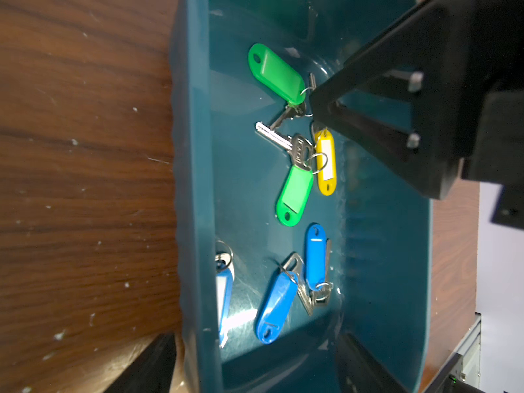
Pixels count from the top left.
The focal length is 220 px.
### Which item is closer to the fingertips of the robot's gripper, the green tag @ x=271, y=70 or the blue-tagged key @ x=317, y=238?
blue-tagged key

### The blue-tagged key @ x=317, y=238 doesn't move. Which direction in the frame, up or down, does the yellow tag @ x=323, y=137 have to travel to reach it?
down

### Should the gripper move right or left so that it ends up farther from the yellow tag @ x=323, y=137?
left

